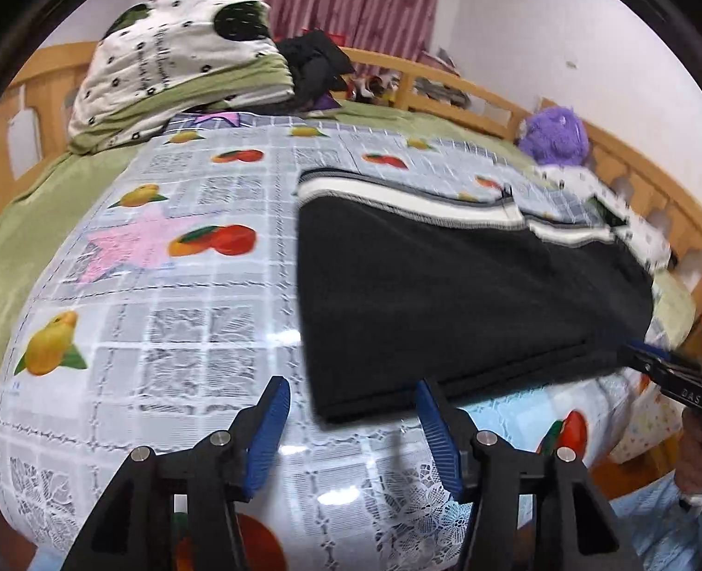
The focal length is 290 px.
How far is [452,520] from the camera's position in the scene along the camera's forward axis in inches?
4.28

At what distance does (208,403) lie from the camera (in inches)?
5.09

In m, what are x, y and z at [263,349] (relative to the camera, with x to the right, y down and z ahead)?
(-0.053, 0.038, 0.162)

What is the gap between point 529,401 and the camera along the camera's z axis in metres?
0.17

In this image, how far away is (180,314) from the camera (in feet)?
0.55

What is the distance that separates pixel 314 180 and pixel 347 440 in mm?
235

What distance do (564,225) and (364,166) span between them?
37.4cm

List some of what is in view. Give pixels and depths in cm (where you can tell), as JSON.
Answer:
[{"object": "pillow", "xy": [182, 67]}, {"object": "black pants", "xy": [450, 295], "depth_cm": 20.1}, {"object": "fruit-print cover", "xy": [182, 313], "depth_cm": 16.9}]

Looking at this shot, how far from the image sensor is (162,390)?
0.13 metres

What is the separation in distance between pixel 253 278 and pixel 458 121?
1352 mm

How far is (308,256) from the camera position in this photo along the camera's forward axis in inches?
8.10

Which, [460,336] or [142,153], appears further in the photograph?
[142,153]

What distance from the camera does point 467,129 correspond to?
45.73 inches

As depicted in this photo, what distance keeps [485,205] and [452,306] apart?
190 millimetres

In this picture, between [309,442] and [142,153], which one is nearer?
[309,442]

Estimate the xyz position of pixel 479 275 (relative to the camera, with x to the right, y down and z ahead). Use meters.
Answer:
(0.111, -0.010, 0.228)

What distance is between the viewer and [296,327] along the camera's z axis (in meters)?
0.18

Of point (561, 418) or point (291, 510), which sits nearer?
point (291, 510)
